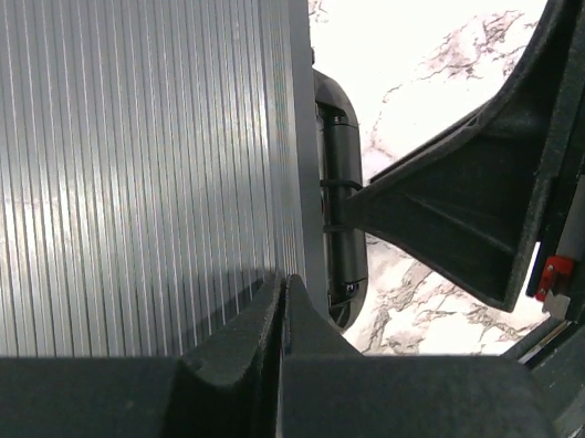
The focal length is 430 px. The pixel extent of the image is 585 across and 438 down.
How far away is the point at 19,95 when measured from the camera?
4.96 inches

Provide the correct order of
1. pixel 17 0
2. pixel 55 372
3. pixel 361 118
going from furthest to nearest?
pixel 361 118 > pixel 17 0 > pixel 55 372

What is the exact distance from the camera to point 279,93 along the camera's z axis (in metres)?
0.145

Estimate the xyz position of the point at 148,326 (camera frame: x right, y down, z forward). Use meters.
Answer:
(-0.045, 0.034, 0.136)

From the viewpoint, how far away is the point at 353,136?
0.807 feet

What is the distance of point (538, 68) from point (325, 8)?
0.181 meters

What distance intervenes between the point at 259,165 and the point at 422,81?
18.6 cm

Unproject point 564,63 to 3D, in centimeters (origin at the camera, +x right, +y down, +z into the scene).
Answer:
(7.0, -4.0, 10.9)

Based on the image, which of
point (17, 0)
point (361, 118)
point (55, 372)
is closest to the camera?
point (55, 372)

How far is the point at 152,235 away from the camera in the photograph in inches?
5.38

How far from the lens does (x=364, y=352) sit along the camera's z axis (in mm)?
269

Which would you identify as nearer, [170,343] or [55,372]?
[55,372]

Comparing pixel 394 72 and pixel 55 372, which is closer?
pixel 55 372

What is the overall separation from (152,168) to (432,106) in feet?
0.690

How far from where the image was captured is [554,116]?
0.110 meters

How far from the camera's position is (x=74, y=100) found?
0.131 metres

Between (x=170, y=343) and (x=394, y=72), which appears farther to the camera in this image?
(x=394, y=72)

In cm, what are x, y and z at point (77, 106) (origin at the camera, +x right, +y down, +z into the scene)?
(-6.4, -3.3, 13.1)

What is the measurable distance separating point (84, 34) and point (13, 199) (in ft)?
0.174

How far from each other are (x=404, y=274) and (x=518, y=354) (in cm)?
11.4

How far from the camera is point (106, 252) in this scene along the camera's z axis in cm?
13.4

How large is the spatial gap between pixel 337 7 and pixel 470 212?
0.176m

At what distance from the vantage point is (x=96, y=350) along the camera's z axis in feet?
0.438
